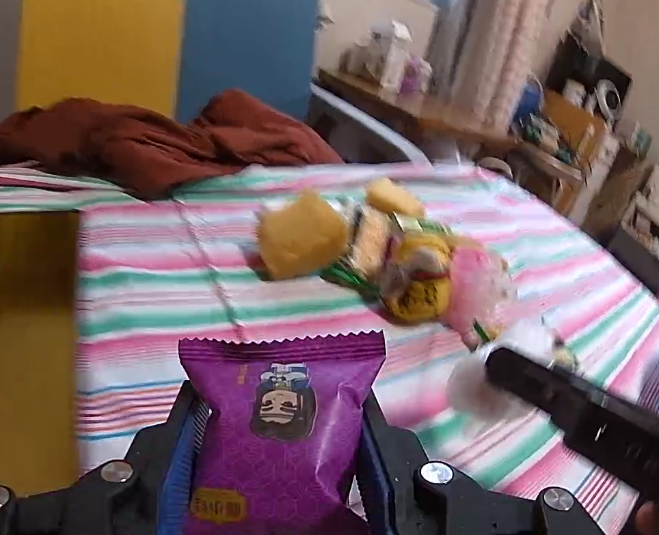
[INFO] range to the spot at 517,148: 1689 mm
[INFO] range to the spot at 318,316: 314 mm
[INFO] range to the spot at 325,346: 110 mm
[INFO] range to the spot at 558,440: 268 mm
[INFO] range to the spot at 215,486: 80 mm
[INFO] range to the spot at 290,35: 971 mm
